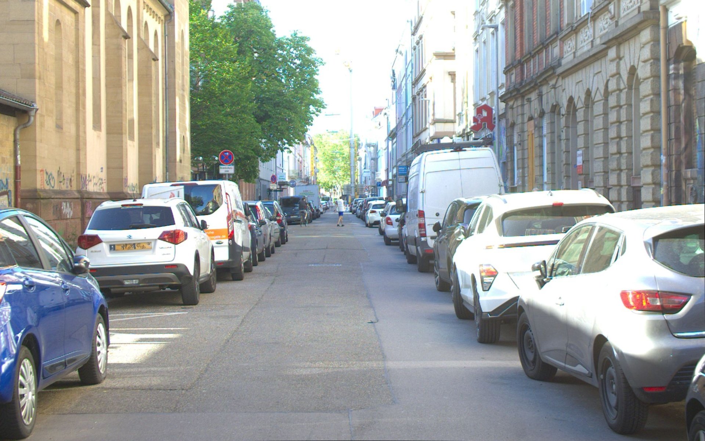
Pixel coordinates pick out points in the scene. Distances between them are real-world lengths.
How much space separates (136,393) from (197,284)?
8.49m

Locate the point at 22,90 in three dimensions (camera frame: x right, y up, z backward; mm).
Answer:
(-6872, 2603, -26369)

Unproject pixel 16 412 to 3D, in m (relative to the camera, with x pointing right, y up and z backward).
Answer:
(-2.05, -1.20, -7.74)

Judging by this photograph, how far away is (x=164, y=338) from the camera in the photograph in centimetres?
1387

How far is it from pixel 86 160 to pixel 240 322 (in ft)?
53.3

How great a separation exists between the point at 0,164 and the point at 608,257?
58.6 ft

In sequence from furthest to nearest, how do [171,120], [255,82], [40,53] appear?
[255,82], [171,120], [40,53]

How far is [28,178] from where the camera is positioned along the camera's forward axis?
26223mm

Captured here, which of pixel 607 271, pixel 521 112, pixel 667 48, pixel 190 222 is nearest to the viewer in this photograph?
pixel 607 271

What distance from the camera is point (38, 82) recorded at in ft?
86.9

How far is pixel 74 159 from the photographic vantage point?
29.6 metres

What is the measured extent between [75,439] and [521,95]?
32.0m

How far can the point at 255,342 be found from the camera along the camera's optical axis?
13445mm

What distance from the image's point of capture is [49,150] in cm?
2663

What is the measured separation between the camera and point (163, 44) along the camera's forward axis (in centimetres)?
4664

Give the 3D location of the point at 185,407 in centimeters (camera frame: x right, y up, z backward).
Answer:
(-120, -139, -919)

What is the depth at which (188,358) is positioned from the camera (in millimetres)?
12050

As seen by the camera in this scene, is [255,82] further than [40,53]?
Yes

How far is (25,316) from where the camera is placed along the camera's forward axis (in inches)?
313

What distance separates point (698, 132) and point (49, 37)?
13623 millimetres

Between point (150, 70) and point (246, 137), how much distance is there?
522 inches

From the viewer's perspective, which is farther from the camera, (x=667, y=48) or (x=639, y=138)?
(x=639, y=138)

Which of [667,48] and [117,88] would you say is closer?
[667,48]
